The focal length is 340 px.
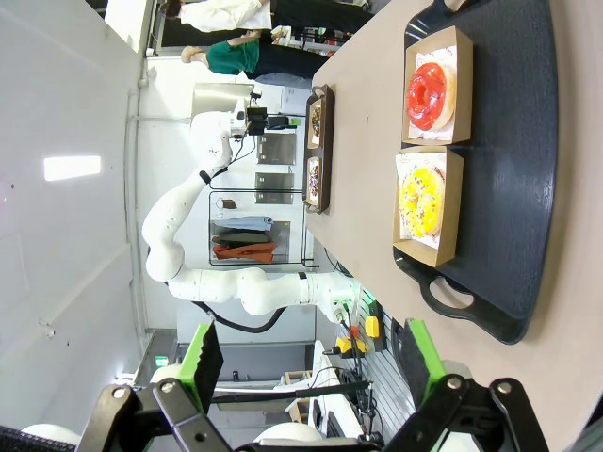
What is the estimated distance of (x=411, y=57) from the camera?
1.424 feet

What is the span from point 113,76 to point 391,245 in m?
3.565

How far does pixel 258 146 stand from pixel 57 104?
2.671 metres

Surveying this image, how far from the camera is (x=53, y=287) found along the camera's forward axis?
203.6cm

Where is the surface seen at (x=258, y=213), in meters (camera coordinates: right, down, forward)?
(-0.567, -0.258, 4.446)

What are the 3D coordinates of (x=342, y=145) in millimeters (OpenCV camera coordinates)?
(106, -229, 870)

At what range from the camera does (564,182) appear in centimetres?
23.4

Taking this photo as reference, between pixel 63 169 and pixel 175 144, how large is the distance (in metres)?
1.994

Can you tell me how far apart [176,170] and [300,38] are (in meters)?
2.262

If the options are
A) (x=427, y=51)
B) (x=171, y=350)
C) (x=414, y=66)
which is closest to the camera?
(x=427, y=51)

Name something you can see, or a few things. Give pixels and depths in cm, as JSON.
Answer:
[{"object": "red donut", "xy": [431, 94], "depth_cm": 38.0}]

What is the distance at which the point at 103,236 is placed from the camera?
305.6 centimetres

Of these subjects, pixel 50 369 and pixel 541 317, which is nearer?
pixel 541 317

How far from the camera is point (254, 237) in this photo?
441.1cm

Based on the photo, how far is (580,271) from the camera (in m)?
0.217

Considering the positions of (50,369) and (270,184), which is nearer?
(50,369)

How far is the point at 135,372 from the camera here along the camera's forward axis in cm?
377.6

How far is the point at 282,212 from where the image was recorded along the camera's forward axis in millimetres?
4503
